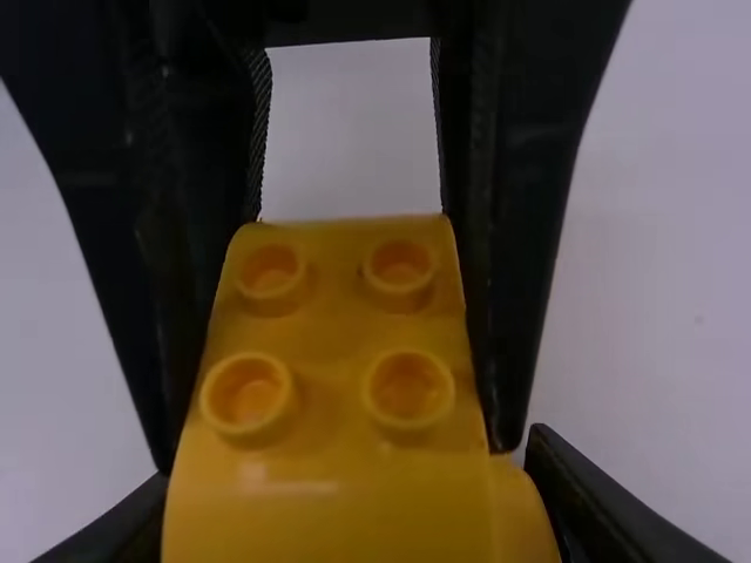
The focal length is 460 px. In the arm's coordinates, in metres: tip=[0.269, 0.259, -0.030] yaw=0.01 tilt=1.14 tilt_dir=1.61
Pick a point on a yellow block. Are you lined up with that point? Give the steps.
Yellow block: at (335, 445)
Spot straight below the gripper: (380, 455)
Offset right in the image ≈ -0.002 m
Offset up in the image ≈ -0.016 m (measured in the arm's xy plane; from this camera angle, the point appears above the landing spot)
Image right, in the arm's axes = (cos(yaw), sin(yaw)) = (cos(0.01), sin(0.01)) = (1.000, 0.010)
Image up, in the arm's axes = (-sin(yaw), cos(yaw)) = (-0.010, 1.000)
Move = offset right × image right + offset up × image up = -0.002 × (1.000, 0.010) + (-0.016) × (-0.010, 1.000) = (-0.002, -0.016) m
Goal = tip + move = (0.269, 0.259) + (-0.002, -0.016) = (0.267, 0.243) m
Length of the move = √((-0.002)² + (-0.016)²) = 0.016 m
Lined up (within 0.02 m)? 0.016 < 0.02, so yes
